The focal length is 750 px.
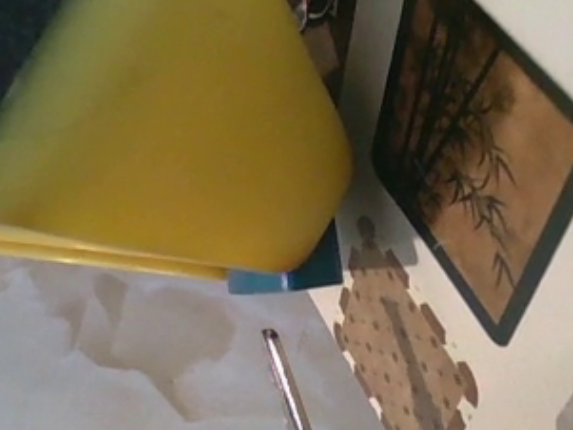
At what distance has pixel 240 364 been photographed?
0.17 meters

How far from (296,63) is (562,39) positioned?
0.088ft

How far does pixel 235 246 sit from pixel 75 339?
0.12m

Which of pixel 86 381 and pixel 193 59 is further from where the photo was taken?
pixel 86 381

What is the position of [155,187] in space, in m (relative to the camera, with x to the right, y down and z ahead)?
(-0.011, -0.002, 0.061)

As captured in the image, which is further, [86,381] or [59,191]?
[86,381]

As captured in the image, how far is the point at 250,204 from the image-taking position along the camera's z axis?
0.07m

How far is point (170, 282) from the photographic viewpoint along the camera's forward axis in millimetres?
184

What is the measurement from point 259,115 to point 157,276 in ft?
0.41

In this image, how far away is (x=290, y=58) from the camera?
2.71 inches

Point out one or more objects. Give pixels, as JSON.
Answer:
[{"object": "thin silvery key", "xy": [297, 413]}]

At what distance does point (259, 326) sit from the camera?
0.574 ft

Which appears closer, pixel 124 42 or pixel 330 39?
pixel 124 42

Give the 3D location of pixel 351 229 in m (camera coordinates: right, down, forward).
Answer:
(0.009, 0.002, 0.109)

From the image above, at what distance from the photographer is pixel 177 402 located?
0.17m

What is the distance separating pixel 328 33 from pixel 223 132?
37 mm

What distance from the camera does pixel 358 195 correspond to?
0.10 m

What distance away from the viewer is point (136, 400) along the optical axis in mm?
168
